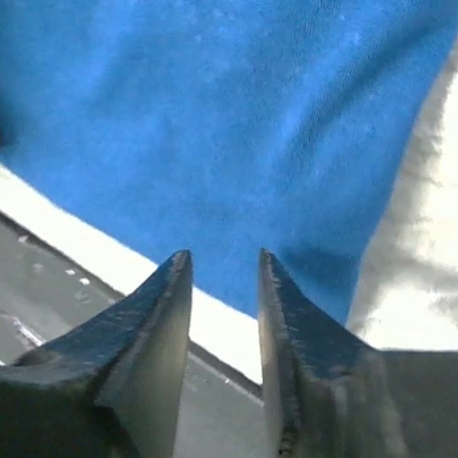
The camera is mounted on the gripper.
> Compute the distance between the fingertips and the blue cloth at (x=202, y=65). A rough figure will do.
About 62 millimeters
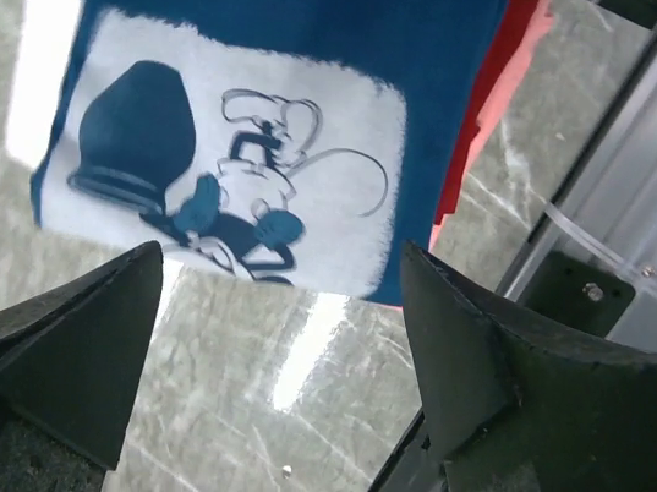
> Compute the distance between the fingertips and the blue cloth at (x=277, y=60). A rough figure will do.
About 138 millimeters
